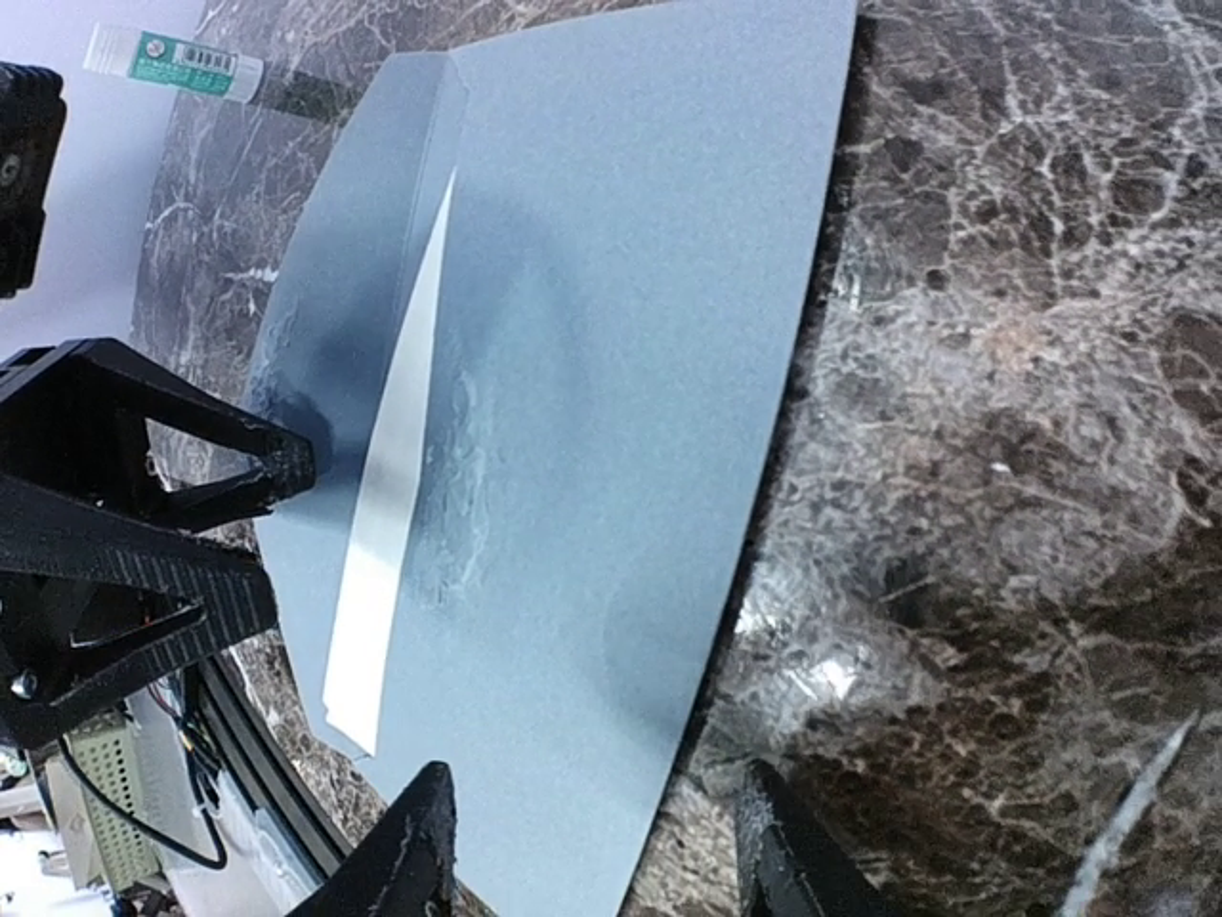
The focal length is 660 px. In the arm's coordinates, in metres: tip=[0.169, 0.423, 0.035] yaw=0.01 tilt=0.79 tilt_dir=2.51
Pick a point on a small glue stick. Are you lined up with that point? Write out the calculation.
Small glue stick: pixel (121, 52)
Going straight down, the gripper lands at: (677, 743)
Error right in the picture ≈ -0.226 m
Error up in the picture ≈ 0.233 m
Picture right, in the arm's axes = (cos(yaw), sin(yaw)) = (cos(0.01), sin(0.01)) = (1.000, 0.010)
Picture up, in the arm's axes = (-sin(yaw), cos(yaw)) = (-0.010, 1.000)
Move = error right * picture right + error up * picture up = -0.226 * (1.000, 0.010) + 0.233 * (-0.010, 1.000) = (-0.228, 0.231) m
Target = tip + move = (0.169, 0.423) + (-0.228, 0.231) = (-0.059, 0.654) m
Distance to move = sqrt((-0.228)^2 + 0.231^2) = 0.325 m
Lined up (within 0.02 m)? 0.325 >= 0.02, so no
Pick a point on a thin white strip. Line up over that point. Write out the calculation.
Thin white strip: pixel (384, 514)
Going straight down, the gripper lands at: (677, 743)
Error right in the picture ≈ -0.092 m
Error up in the picture ≈ 0.038 m
Picture right, in the arm's axes = (cos(yaw), sin(yaw)) = (cos(0.01), sin(0.01)) = (1.000, 0.010)
Picture up, in the arm's axes = (-sin(yaw), cos(yaw)) = (-0.010, 1.000)
Move = error right * picture right + error up * picture up = -0.092 * (1.000, 0.010) + 0.038 * (-0.010, 1.000) = (-0.092, 0.037) m
Target = tip + move = (0.169, 0.423) + (-0.092, 0.037) = (0.077, 0.460) m
Distance to move = sqrt((-0.092)^2 + 0.037^2) = 0.099 m
Lined up before the move (within 0.02 m)? 0.099 >= 0.02, so no
